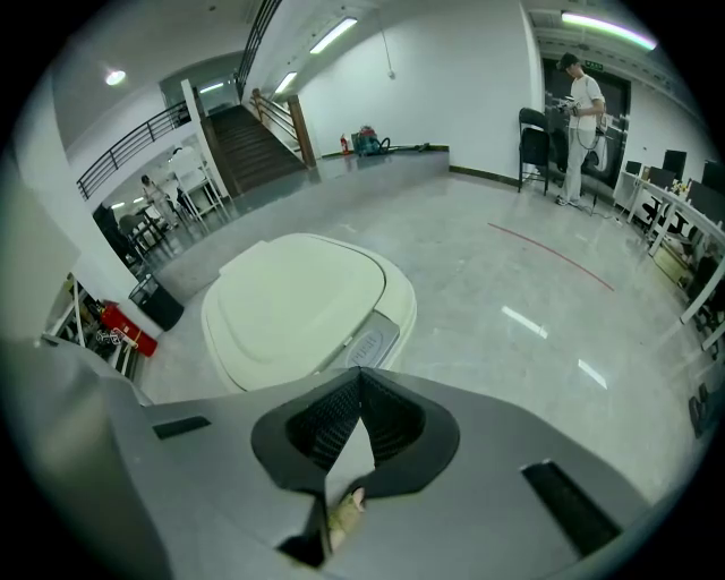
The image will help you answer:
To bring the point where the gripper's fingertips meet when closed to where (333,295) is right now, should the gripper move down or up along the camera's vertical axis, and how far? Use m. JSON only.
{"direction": "up", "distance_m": 0.047}

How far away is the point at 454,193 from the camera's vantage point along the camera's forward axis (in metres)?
1.37

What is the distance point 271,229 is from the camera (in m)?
1.10

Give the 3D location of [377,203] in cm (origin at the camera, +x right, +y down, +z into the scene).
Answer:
(12.6, -72.5, 137.7)

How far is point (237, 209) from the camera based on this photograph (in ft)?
3.96

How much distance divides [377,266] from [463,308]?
20.10 inches

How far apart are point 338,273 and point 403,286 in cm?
6.5

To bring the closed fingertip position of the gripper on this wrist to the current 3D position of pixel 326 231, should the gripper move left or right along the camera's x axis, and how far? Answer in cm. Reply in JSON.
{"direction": "left", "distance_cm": 24.5}

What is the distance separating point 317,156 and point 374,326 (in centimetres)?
547.1

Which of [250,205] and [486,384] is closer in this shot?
[486,384]

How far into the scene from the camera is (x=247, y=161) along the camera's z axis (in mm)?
2196

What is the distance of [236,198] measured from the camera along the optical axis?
182.6cm

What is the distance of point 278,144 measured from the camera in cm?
248.7

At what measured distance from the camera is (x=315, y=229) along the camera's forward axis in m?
1.20

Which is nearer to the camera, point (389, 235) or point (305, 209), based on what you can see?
point (389, 235)

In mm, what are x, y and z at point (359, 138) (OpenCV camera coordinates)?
(-52, -2283, 2131)

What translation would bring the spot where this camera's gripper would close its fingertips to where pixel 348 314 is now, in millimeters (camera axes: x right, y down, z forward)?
(-5, -31, 35)

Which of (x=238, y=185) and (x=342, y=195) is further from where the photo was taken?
(x=238, y=185)

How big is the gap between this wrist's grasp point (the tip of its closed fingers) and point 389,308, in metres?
0.06

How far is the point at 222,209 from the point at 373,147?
7.319ft

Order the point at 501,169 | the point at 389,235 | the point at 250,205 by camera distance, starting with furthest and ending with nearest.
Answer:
1. the point at 501,169
2. the point at 250,205
3. the point at 389,235

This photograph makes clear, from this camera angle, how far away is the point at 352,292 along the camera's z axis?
0.514 ft

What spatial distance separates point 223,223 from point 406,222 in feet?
4.10

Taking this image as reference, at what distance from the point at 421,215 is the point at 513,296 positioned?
79.1 centimetres

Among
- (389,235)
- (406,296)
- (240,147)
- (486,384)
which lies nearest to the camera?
(406,296)

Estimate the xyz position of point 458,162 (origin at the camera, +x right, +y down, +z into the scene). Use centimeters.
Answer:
(128.5, -169.4, 183.1)

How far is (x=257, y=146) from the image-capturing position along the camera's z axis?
7.762 feet
